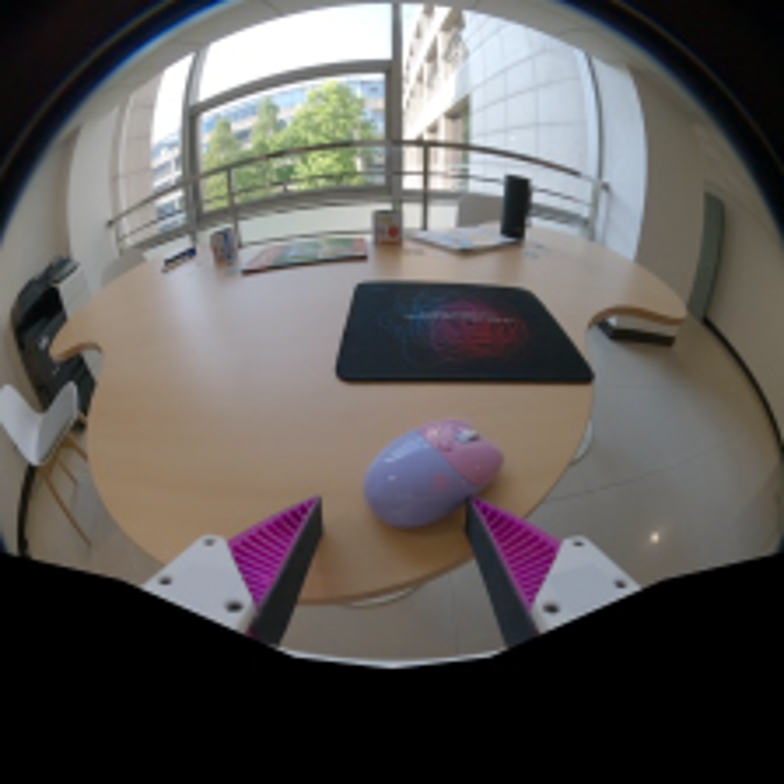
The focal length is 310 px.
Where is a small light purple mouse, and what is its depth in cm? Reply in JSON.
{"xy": [432, 470], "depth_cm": 17.6}
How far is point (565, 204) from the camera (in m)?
1.684
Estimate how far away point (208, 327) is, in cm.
40.1
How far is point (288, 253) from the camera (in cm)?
64.3
